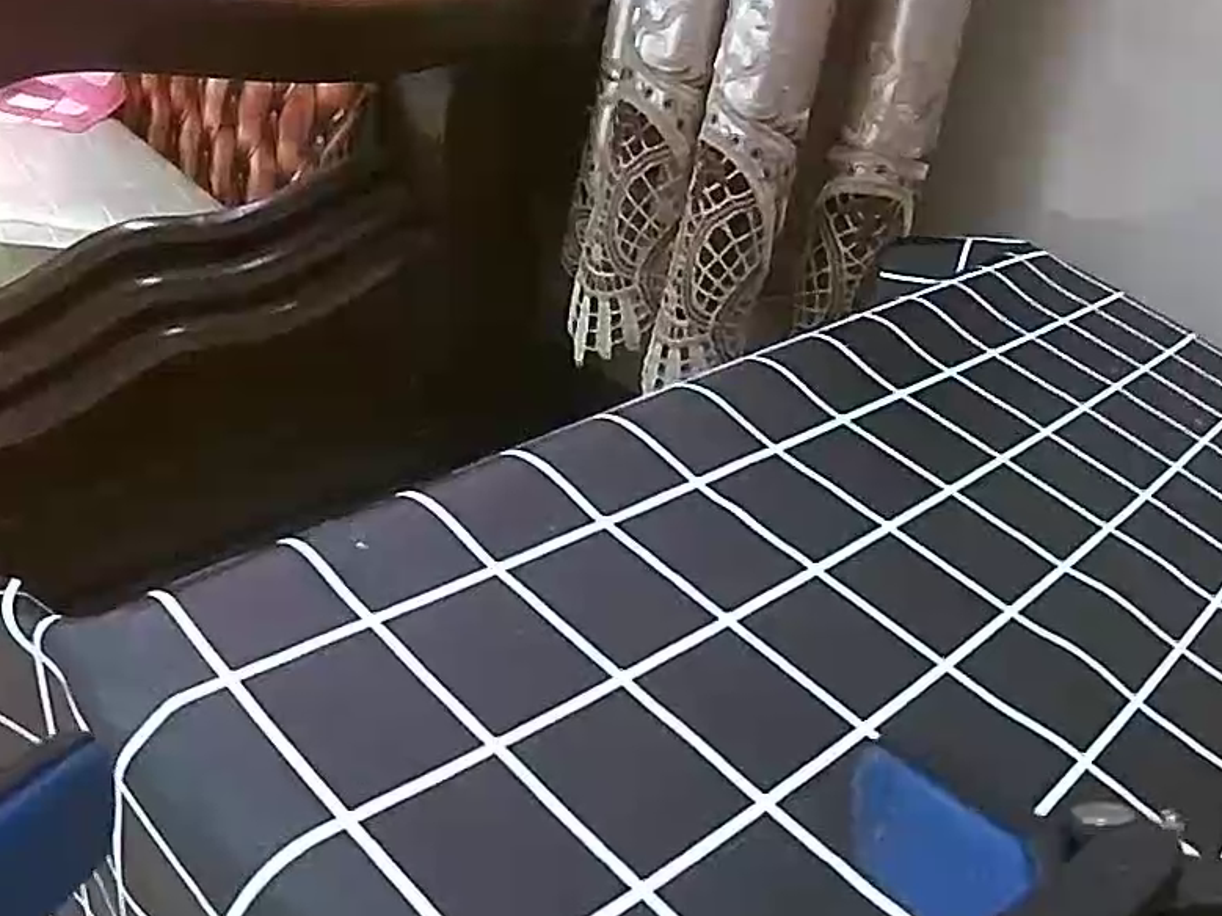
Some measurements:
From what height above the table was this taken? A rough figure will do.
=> 8 inches
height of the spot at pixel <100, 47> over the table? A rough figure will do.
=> 2 inches
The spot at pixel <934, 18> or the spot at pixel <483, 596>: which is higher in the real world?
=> the spot at pixel <934, 18>
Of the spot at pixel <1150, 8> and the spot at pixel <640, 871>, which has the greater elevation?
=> the spot at pixel <1150, 8>
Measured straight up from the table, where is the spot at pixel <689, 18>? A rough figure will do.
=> 3 inches
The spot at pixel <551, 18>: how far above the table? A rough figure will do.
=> 2 inches
